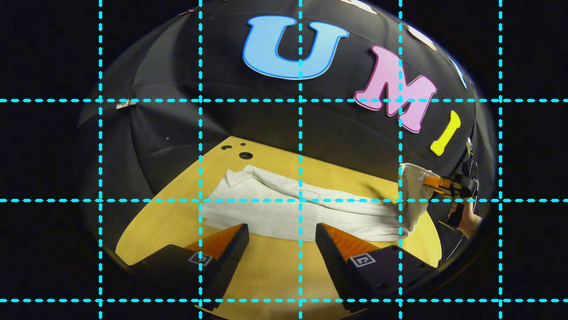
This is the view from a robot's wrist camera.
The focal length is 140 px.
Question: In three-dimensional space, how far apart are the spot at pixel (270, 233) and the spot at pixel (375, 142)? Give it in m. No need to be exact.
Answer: 0.54

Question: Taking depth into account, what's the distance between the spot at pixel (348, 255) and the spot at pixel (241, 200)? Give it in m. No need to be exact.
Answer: 0.31

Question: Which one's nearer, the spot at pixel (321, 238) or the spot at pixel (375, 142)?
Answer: spot at pixel (321, 238)

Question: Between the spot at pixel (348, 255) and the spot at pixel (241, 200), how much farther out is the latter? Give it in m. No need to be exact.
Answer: 0.27

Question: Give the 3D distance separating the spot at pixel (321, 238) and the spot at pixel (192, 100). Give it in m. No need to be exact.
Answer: 0.68

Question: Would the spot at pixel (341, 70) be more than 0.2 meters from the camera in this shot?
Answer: Yep.

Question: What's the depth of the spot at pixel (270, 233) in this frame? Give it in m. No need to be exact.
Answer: 0.28

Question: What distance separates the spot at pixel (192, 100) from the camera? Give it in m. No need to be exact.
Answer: 0.47

